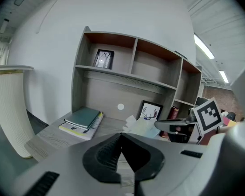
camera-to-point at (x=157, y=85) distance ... 43.8 cm.
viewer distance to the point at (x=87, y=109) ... 45.8 cm.
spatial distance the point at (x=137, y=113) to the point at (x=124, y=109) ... 11.2 cm.
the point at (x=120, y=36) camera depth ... 29.0 cm.
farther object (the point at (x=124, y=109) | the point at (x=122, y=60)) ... The point at (x=124, y=109).
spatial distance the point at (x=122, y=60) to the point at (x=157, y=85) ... 29.5 cm.
